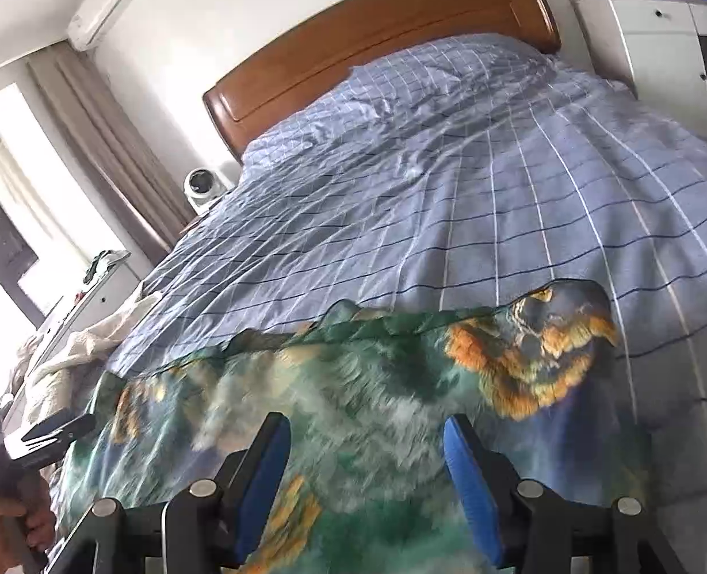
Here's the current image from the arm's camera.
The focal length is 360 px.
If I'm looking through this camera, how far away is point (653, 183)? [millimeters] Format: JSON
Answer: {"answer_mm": 258}
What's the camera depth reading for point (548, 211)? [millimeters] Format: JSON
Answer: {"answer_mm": 324}
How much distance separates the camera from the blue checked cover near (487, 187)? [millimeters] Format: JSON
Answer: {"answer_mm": 427}
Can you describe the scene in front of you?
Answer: A bed with a wooden headboard fills most of the view, covered in bluish-grey bedding with a grid of lines. A green patterned fabric with orange areas lies across the near part of the bed. Curtains hang beside a bright window on the left, and white furniture stands at the upper right.
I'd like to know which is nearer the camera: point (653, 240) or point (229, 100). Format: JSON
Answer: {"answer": "point (653, 240)"}
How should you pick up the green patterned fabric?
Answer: Pinch an edge or a fold of it gently and lift slowly so it doesn't snag or drag the bedding along.
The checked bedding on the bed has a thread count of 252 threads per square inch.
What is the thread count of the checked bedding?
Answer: 252 threads per square inch
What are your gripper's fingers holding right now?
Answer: Nothing appears to be held between the fingers, which are open in front of the green fabric.
